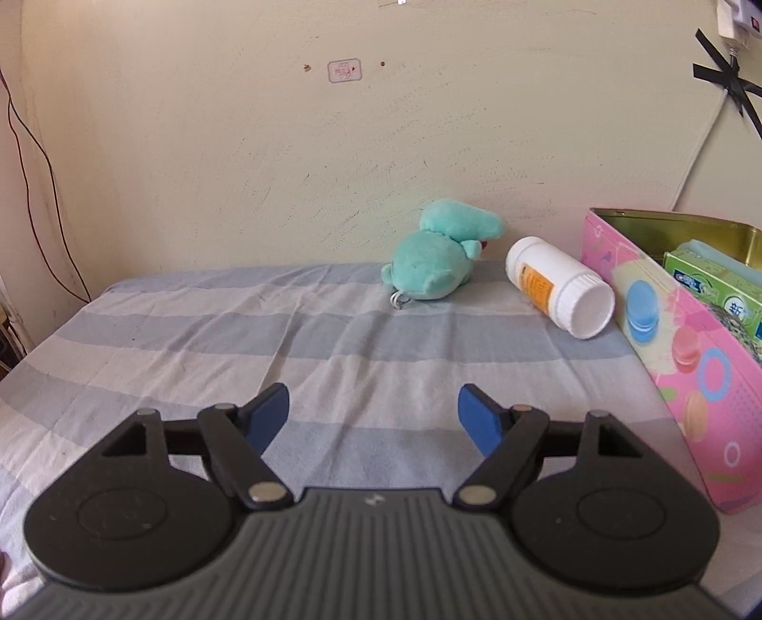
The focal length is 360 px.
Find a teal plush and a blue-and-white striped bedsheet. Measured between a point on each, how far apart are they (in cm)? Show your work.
Teal plush: at (432, 261), depth: about 28.3 cm
Blue-and-white striped bedsheet: at (374, 377), depth: about 23.2 cm
Offset across the image: about 9.6 cm
Depth offset = 28.3 - 23.2 = 5.1 cm
Distance = sqrt(offset across the image^2 + depth offset^2) = sqrt(9.6^2 + 5.1^2) = 10.9 cm
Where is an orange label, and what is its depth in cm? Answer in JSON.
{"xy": [536, 285], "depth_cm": 25.6}
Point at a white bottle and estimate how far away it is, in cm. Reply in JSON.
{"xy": [559, 285], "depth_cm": 22.9}
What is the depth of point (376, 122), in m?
0.33
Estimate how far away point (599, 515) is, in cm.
4.8
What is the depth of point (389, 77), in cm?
30.0
